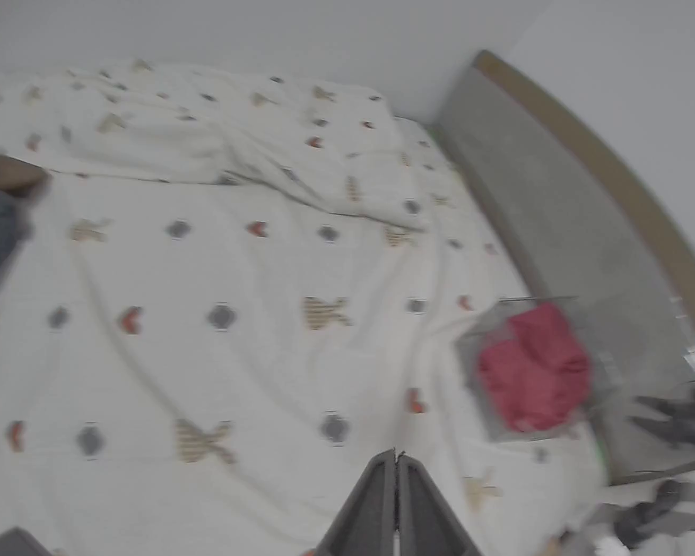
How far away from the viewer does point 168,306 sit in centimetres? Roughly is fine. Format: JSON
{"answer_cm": 39}
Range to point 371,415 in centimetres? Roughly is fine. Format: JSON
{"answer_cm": 38}
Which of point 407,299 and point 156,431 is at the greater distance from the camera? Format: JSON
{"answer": "point 407,299"}
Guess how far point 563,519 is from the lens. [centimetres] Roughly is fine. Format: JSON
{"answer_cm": 31}
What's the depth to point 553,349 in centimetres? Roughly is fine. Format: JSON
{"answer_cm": 39}
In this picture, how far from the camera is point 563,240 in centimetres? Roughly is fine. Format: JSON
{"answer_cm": 61}
